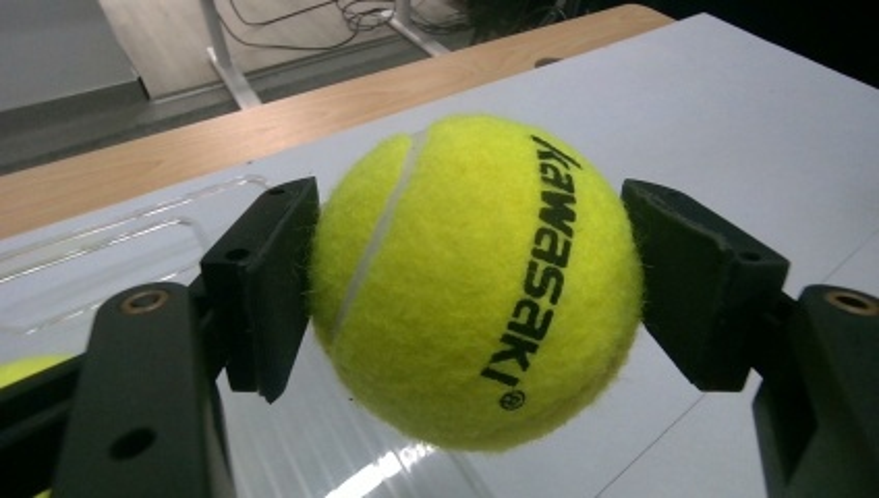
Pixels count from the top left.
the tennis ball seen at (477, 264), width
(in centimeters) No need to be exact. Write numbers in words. seven centimetres
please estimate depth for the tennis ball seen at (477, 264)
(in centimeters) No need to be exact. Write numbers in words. seven centimetres
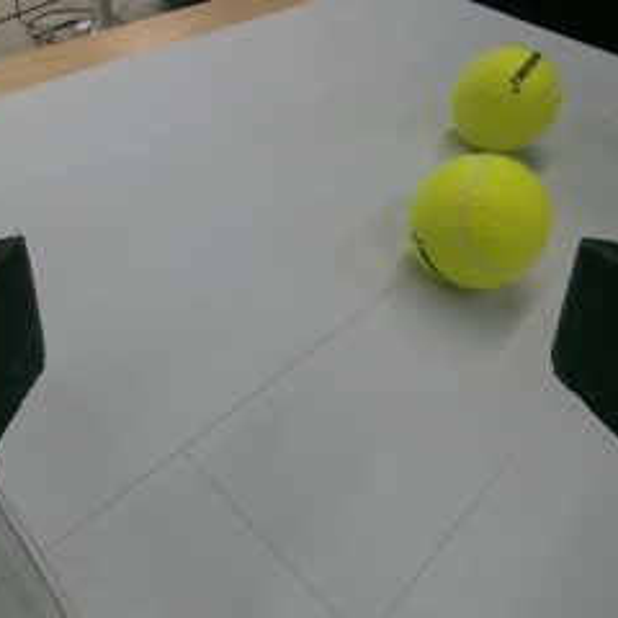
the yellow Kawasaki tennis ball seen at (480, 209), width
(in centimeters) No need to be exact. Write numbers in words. six centimetres
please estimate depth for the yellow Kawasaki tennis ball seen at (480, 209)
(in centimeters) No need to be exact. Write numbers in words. twenty-five centimetres
